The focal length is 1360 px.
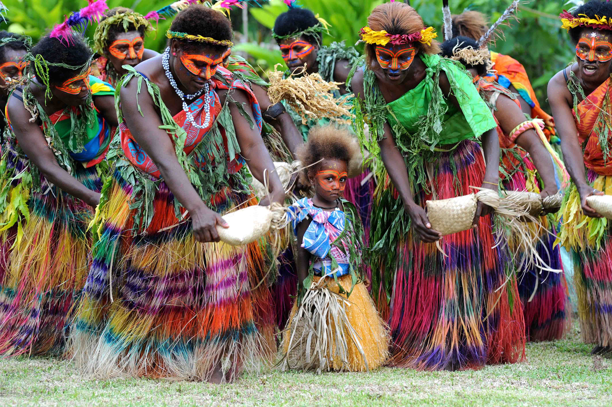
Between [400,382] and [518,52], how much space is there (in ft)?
38.5

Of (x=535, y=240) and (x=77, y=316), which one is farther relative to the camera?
(x=535, y=240)

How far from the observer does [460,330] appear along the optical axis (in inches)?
290

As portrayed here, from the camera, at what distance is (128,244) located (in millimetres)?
7035

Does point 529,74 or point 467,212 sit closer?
point 467,212

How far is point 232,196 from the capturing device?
285 inches

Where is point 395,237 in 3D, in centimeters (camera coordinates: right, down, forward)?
(52, 20, 791)

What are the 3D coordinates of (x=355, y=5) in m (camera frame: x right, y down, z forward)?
(0.66, -2.64, 18.06)

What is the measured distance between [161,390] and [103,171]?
2.62 meters

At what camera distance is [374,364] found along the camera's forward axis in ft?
23.5

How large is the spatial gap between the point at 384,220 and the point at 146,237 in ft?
5.60

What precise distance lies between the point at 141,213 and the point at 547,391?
2.24 m

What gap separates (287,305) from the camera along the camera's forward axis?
852cm

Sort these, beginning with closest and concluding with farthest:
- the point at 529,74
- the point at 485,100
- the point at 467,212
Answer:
the point at 467,212 < the point at 485,100 < the point at 529,74

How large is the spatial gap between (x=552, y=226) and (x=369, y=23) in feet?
10.1

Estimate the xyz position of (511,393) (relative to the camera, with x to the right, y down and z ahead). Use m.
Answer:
(0.91, 0.85, 6.05)

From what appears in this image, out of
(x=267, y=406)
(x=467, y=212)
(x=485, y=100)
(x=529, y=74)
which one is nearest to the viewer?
(x=267, y=406)

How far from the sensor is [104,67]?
35.7 ft

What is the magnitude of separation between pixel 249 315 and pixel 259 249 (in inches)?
19.6

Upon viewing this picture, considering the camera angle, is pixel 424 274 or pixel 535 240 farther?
pixel 535 240

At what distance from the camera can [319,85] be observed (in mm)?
8602

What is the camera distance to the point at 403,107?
7.36m

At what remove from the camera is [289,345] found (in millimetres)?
7133
